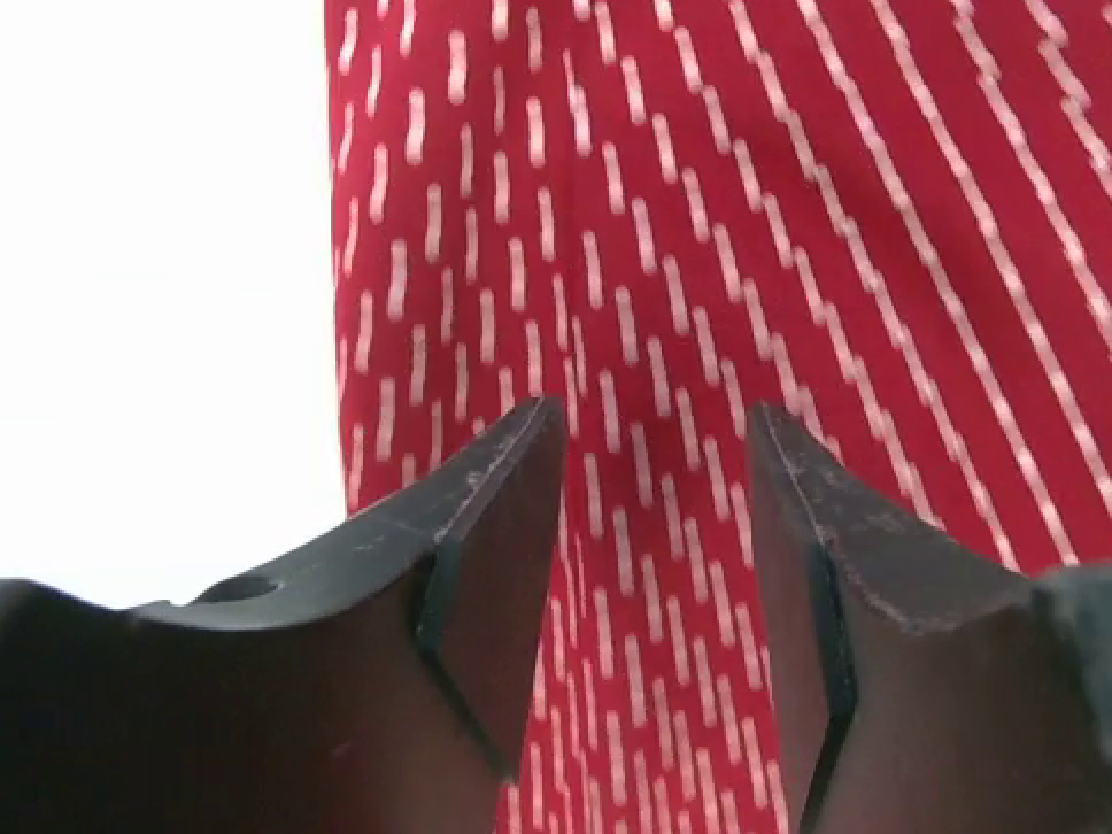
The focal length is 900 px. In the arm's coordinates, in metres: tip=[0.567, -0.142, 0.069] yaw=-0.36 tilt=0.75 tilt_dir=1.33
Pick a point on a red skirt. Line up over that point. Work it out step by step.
Red skirt: at (979, 99)
Where the gripper would land: (674, 379)
Offset right in the image ≈ 0.058 m
Offset up in the image ≈ 0.053 m
Image right, in the arm's axes = (cos(yaw), sin(yaw)) = (cos(-0.36), sin(-0.36)) = (0.936, -0.352)
Image up, in the arm's axes = (-sin(yaw), cos(yaw)) = (0.352, 0.936)
Move = offset right × image right + offset up × image up = 0.058 × (0.936, -0.352) + 0.053 × (0.352, 0.936) = (0.073, 0.029) m
New position = tip + move = (0.567, -0.142) + (0.073, 0.029) = (0.640, -0.113) m
Length of the move = √(0.073² + 0.029²) = 0.079 m
Lined up to begin with (within 0.02 m)? 0.079 ≥ 0.02, so no
